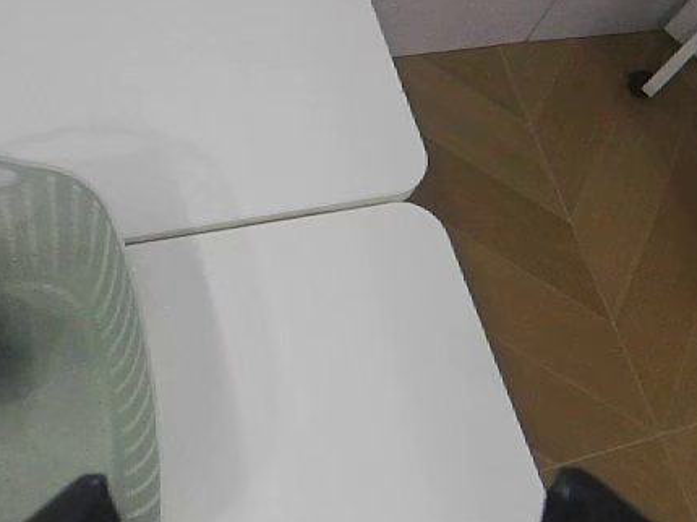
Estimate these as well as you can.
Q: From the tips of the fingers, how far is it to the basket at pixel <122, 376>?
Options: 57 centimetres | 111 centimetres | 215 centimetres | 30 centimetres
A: 30 centimetres
